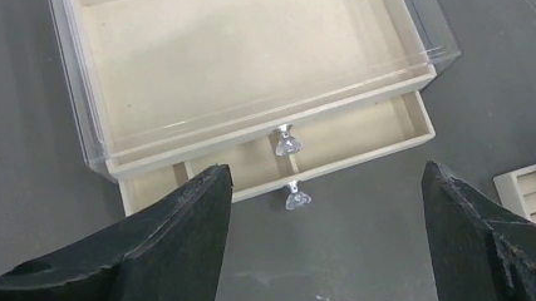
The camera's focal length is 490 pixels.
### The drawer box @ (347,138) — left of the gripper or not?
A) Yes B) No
B) No

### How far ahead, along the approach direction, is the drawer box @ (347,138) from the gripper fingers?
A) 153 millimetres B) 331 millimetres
A) 153 millimetres

